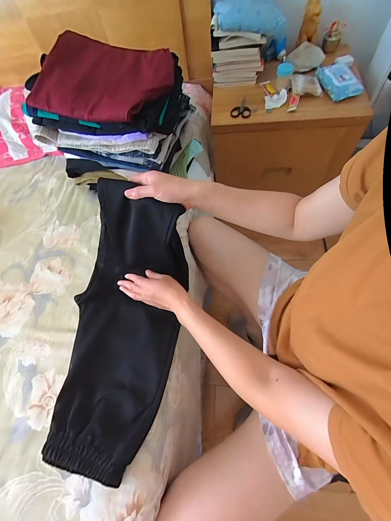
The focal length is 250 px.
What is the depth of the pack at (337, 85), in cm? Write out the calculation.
Opposite edges: (322, 88), (357, 77)
Real span ≈ 11.7 cm
Apparent span = √((357 - 322)² + (88 - 77)²) = 37 px
Depth = focal length · real span / apparent span = 250 · 11.7 / 37 = 79.1 cm
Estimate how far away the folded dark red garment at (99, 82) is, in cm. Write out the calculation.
Opposite edges: (41, 66), (170, 90)
Real span ≈ 28.3 cm
Apparent span = √((170 - 41)² + (90 - 66)²) = 131 px
Depth = focal length · real span / apparent span = 250 · 28.3 / 131 = 54.0 cm
